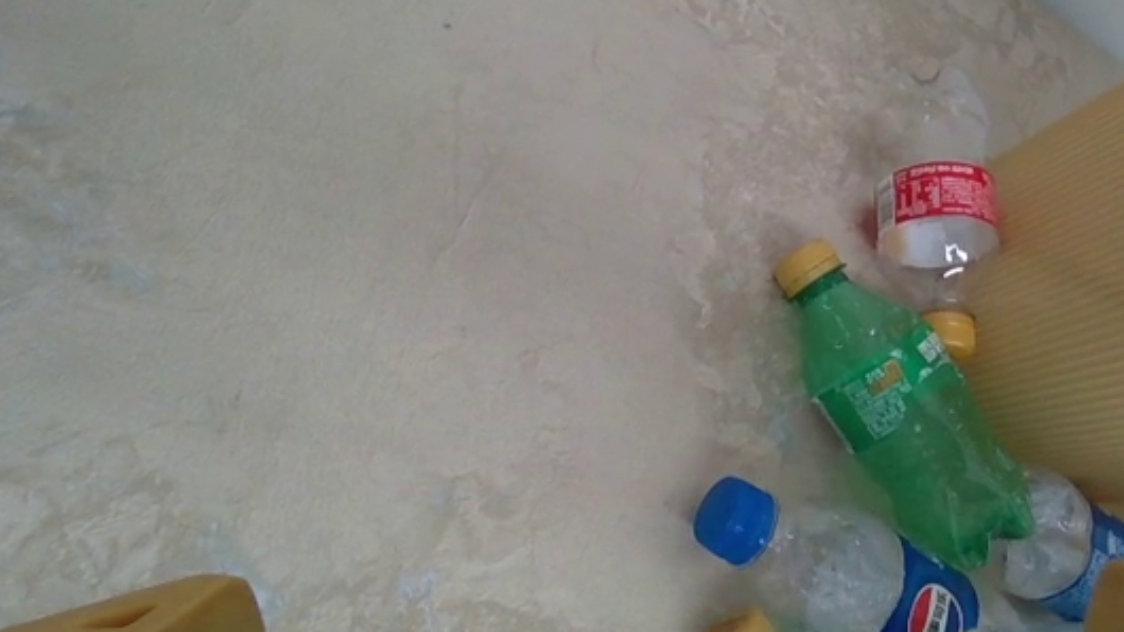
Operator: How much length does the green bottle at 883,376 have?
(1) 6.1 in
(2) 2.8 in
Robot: 1
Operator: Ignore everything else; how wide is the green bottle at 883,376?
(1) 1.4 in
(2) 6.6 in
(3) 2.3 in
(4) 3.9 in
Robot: 3
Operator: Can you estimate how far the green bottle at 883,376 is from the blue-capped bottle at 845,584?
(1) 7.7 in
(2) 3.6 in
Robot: 2
